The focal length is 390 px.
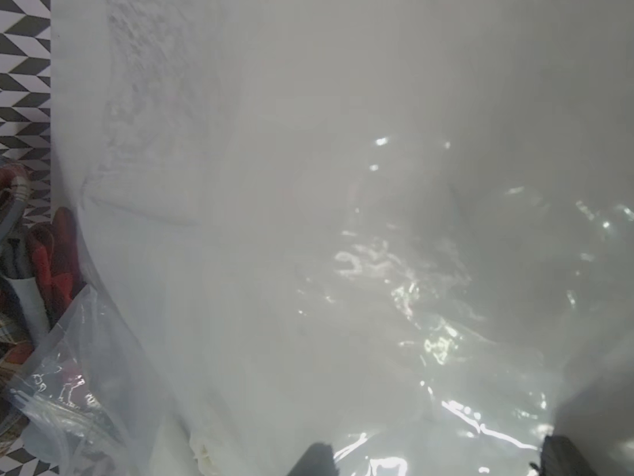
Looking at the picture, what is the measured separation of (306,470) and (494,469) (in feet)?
0.20

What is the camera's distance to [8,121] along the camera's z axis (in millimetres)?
468

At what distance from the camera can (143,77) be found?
22.5cm

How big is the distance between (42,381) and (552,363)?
1.501ft

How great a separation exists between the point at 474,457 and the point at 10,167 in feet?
1.67

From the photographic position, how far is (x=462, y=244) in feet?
0.32

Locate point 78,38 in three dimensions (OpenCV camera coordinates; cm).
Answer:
(-17.0, -13.7, 32.1)

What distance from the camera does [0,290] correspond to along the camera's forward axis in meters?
0.43

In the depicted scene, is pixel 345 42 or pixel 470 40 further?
pixel 345 42

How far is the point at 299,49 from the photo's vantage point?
0.13 metres

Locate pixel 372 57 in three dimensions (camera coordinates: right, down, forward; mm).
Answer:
(16, -47, 105)

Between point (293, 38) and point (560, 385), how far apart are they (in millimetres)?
122

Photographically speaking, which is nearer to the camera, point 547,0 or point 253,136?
point 547,0

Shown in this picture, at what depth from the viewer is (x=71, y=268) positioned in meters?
0.46

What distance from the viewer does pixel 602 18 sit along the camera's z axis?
0.06m

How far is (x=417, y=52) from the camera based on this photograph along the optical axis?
9.4 centimetres

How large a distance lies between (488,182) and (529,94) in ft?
0.07

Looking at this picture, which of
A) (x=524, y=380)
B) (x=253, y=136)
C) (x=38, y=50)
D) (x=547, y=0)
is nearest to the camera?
(x=547, y=0)

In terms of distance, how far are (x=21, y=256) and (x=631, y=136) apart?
512 millimetres

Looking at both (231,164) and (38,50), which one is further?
(38,50)

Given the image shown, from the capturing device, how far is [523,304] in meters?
0.09

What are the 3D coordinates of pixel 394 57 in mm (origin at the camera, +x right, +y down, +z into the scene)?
(21, -45, 100)

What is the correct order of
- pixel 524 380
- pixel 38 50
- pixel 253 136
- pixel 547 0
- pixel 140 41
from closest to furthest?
pixel 547 0
pixel 524 380
pixel 253 136
pixel 140 41
pixel 38 50
